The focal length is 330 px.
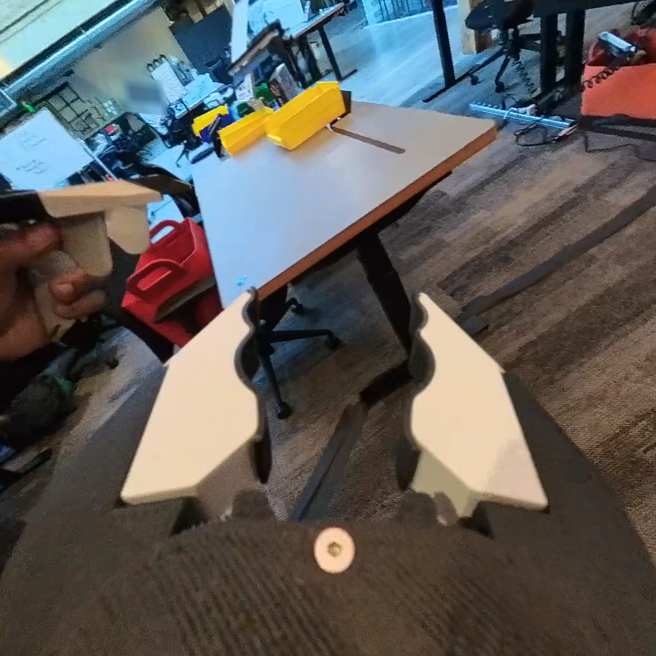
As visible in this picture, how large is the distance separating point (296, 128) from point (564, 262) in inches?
46.91

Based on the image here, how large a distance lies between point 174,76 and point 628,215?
174.01 inches

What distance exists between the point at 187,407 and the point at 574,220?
1.825 m

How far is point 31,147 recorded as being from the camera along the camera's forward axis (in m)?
3.860

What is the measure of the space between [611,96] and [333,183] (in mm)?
1783

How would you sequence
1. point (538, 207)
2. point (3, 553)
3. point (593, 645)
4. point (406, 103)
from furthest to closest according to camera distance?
point (406, 103) > point (538, 207) > point (3, 553) > point (593, 645)

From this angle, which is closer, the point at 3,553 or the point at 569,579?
the point at 569,579

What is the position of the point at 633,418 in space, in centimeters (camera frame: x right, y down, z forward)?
(86.8, 25.5, 92.3)

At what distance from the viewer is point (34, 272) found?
24.9 centimetres

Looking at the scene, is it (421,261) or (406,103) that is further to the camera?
(406,103)

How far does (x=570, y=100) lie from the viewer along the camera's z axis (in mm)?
1982

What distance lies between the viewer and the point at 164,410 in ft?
0.258

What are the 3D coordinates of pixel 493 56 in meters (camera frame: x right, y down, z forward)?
(1.317, -2.156, 2.545)

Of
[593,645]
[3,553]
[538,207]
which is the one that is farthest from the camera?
[538,207]

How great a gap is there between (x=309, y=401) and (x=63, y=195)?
1344mm

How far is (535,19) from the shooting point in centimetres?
295.4

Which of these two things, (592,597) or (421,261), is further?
(421,261)

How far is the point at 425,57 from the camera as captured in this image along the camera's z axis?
3.769 meters

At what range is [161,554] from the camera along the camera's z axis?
0.051 m

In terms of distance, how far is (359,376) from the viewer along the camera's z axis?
1.439 meters

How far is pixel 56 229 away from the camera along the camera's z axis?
219 mm

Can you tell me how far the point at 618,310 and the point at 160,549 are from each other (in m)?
1.482

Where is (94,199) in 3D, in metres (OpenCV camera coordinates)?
(-0.143, -0.079, 0.205)
